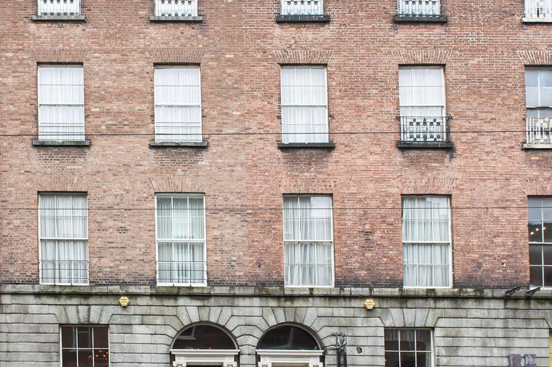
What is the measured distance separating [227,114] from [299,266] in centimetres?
450

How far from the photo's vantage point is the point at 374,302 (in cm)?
2895

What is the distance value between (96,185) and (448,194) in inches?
372

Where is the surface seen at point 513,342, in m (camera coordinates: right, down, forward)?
(6.30, 4.23, 29.13)

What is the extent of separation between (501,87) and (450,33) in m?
2.01

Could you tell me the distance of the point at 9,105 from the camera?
29048 mm

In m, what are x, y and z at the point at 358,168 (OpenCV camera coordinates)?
(2.20, -0.40, 29.41)

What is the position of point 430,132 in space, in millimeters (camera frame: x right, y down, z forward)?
(4178, -1375, 29772)

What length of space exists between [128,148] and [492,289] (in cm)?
1040

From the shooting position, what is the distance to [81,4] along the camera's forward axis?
29.5m

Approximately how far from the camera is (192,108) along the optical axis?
29.5 metres

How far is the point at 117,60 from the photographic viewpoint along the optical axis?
2940cm

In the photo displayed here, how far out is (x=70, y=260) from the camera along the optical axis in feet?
94.9

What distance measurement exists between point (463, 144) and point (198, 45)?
25.1ft

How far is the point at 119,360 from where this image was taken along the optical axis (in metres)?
28.4

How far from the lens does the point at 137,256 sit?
94.7ft

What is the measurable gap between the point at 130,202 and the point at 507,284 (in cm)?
1031

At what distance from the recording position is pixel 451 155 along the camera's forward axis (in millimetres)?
29638
